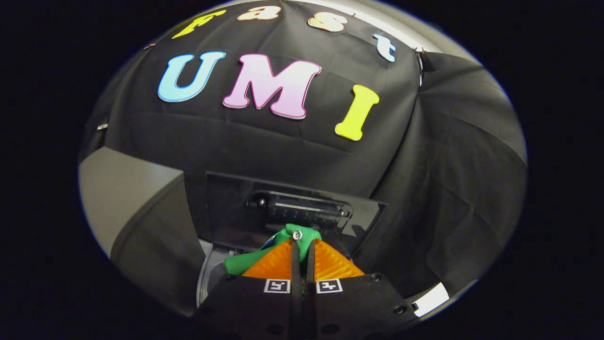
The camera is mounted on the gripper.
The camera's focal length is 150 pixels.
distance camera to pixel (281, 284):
61 mm
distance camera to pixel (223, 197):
250 mm
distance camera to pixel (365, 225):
330 mm
